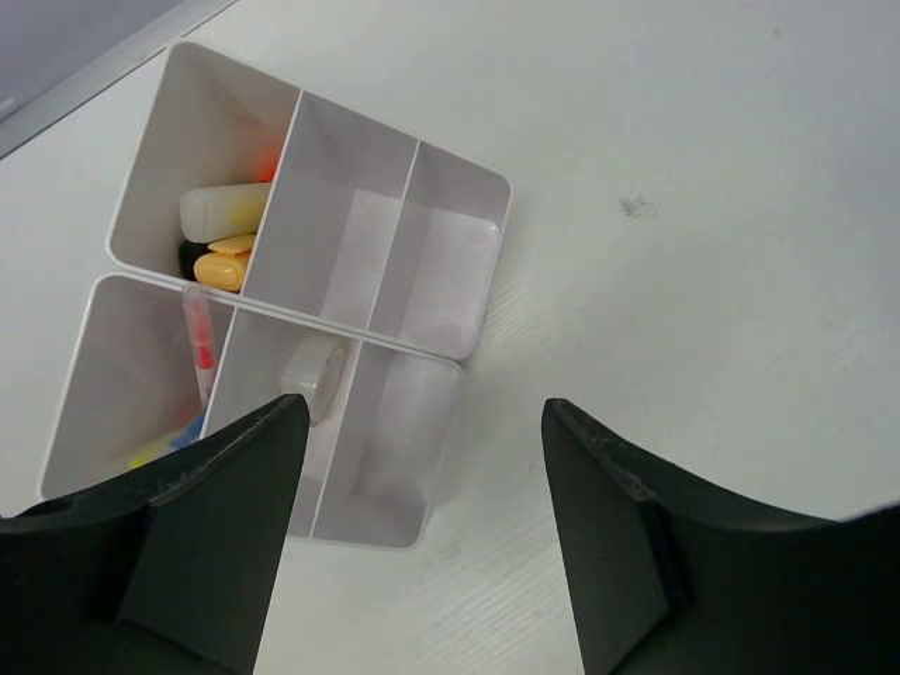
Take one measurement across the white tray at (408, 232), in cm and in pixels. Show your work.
Actual span ≈ 14.6 cm
Edge pixels: (124, 271), (460, 365)
Span in the image = √((460 − 124)² + (365 − 271)²) = 349 px
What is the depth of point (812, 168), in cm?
32.9
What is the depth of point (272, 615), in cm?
33.3
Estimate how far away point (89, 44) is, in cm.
36.1
